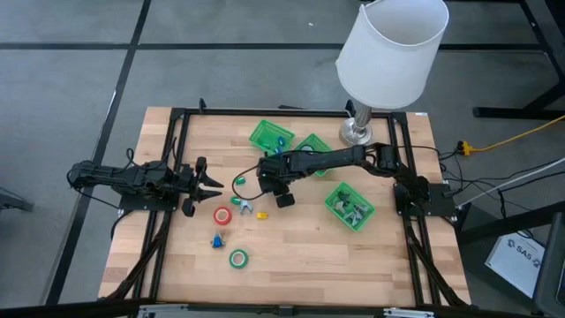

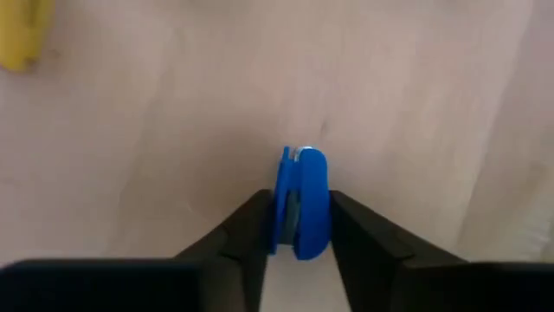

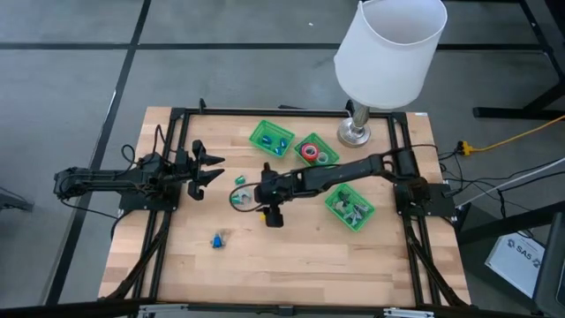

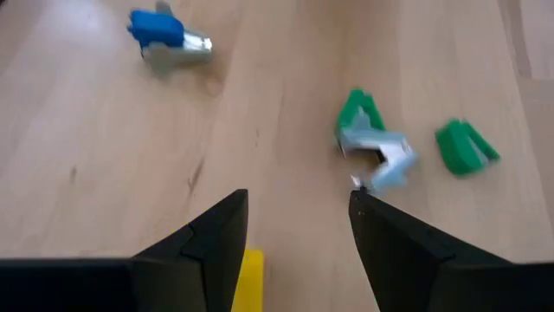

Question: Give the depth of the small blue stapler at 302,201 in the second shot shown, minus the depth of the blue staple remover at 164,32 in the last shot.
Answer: -0.110 m.

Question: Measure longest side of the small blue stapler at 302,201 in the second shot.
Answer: 0.038 m.

